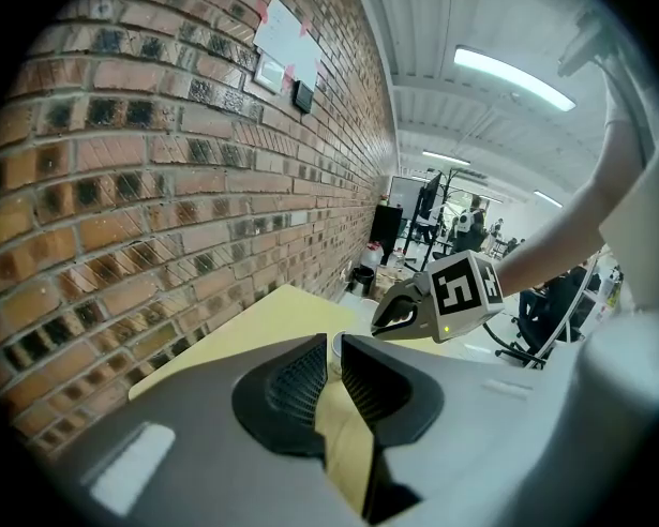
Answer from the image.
Between pixel (270, 202) and pixel (329, 124), the lens is nearest to pixel (270, 202).
The Euclidean distance from the cup located at (334, 351) to pixel (253, 163) measures 48cm.
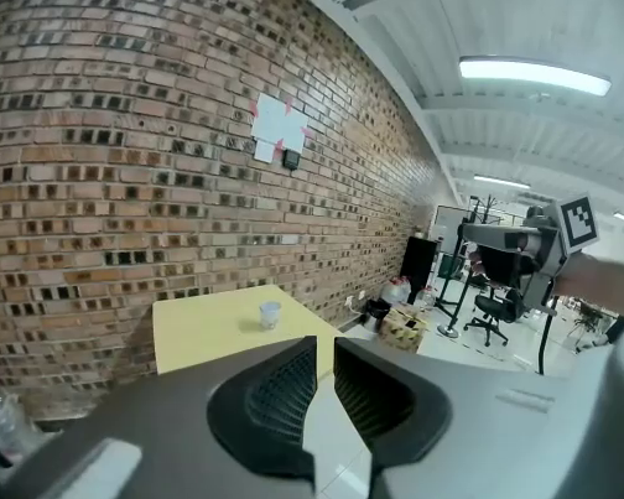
Between pixel (186, 290) and the cup located at (270, 315), the lens is nearest to the cup located at (270, 315).
The Euclidean distance from pixel (209, 110) to the cup located at (270, 315) measures 82cm.
